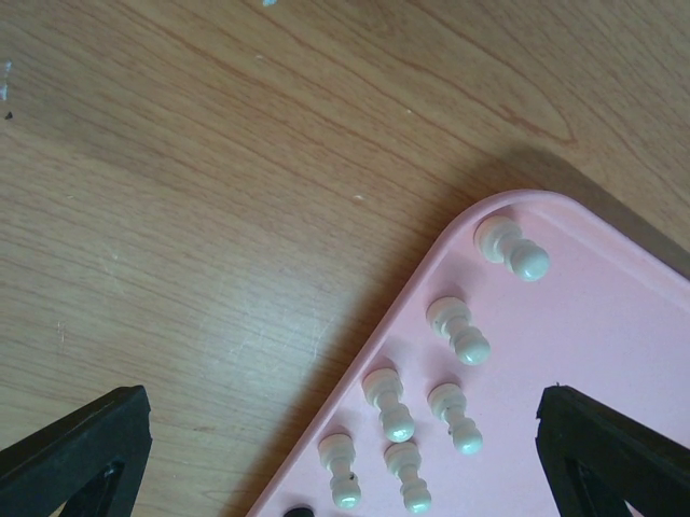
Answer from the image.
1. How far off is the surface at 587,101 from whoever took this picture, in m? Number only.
0.141
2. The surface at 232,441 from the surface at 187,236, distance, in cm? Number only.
9.4
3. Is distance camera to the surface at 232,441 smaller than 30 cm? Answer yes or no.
Yes
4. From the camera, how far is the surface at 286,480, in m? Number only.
0.189
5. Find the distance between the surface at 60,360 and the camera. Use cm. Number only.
14.8
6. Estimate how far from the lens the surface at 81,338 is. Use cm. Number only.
14.6
